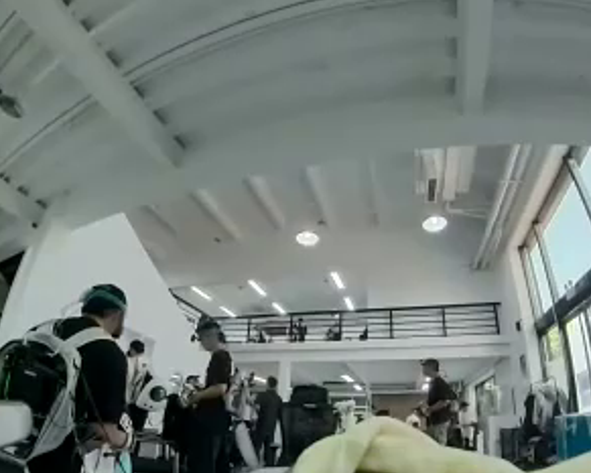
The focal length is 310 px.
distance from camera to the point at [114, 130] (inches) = 84
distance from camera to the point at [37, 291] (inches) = 94
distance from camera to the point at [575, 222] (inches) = 143
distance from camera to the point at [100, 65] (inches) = 64
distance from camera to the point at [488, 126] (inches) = 61
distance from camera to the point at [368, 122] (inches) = 71
